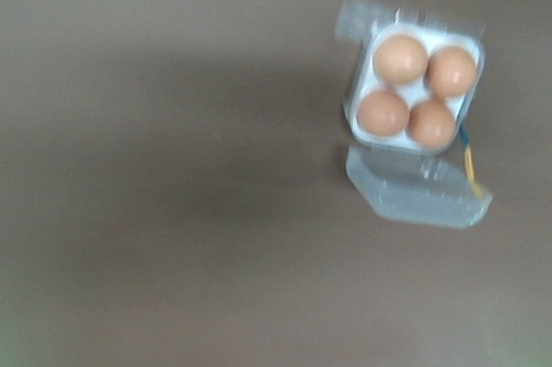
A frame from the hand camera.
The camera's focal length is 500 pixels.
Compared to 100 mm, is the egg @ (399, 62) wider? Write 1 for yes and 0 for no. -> 0
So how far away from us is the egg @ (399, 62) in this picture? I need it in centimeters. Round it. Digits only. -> 40
